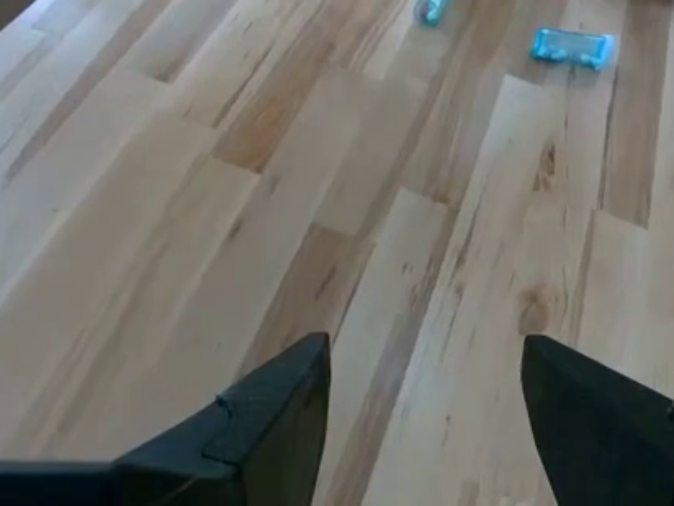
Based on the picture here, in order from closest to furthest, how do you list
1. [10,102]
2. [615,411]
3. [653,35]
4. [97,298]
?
[615,411]
[97,298]
[10,102]
[653,35]

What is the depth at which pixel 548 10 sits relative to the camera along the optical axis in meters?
0.46

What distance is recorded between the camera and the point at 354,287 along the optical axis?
321 millimetres

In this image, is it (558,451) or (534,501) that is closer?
(558,451)

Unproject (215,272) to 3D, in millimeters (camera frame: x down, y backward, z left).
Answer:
(12, -320, 71)

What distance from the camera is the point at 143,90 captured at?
1.255 feet

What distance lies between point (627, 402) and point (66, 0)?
473 mm

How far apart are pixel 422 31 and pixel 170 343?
31.4 cm

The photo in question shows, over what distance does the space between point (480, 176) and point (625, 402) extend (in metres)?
0.31

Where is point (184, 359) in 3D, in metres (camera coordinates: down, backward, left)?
(0.058, -0.293, 0.082)

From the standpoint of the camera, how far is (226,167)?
35.6 centimetres

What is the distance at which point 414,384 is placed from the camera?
0.29 meters

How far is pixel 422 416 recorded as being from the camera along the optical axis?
286mm

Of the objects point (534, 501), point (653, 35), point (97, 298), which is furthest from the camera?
point (653, 35)

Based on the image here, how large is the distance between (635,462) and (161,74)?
396 millimetres

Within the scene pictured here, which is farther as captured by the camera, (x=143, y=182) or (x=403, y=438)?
(x=143, y=182)

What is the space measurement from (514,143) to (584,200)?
2.61 inches

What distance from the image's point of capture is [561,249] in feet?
1.13

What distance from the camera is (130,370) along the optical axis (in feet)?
0.95

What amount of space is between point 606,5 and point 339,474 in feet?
1.54

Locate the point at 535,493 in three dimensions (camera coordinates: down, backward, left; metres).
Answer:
(0.128, -0.269, -0.106)

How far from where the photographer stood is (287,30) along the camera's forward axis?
423 millimetres
